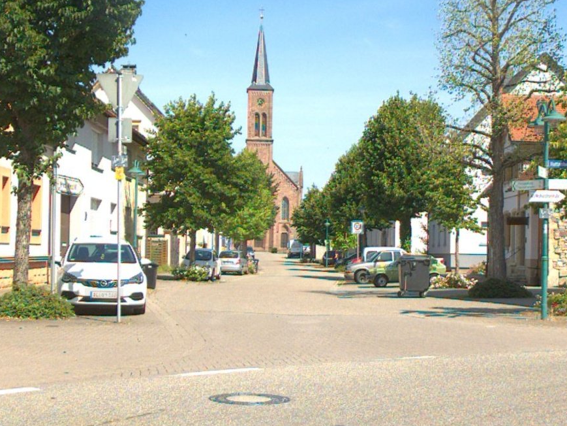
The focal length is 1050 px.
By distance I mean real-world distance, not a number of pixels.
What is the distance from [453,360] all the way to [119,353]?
14.3 feet

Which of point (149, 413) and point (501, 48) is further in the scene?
point (501, 48)

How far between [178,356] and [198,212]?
3612cm

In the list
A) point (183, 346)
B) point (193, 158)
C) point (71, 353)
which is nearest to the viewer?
point (71, 353)

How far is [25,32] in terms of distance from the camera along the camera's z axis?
18224 mm

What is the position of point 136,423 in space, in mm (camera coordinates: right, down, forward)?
(-1200, 1636, 8565)

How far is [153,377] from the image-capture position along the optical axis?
1132 cm

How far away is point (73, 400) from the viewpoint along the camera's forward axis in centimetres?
954

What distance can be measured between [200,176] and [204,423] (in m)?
41.2

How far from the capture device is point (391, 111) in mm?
58507

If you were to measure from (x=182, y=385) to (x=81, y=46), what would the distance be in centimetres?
1040

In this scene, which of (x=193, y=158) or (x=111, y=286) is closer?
(x=111, y=286)

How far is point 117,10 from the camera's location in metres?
19.2

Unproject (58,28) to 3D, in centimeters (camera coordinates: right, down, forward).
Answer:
(-454, -354, 2139)

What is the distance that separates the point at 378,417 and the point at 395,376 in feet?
9.09

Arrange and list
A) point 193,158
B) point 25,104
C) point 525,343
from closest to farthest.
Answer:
point 525,343, point 25,104, point 193,158

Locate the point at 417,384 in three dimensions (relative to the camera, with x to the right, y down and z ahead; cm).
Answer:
(145, 175, 1128)

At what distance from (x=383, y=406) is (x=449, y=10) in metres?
25.6

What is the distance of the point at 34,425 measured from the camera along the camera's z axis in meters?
8.40

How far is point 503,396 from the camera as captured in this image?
1044 centimetres

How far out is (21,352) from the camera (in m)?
13.6

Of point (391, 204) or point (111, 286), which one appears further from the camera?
point (391, 204)

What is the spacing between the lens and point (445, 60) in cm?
3363
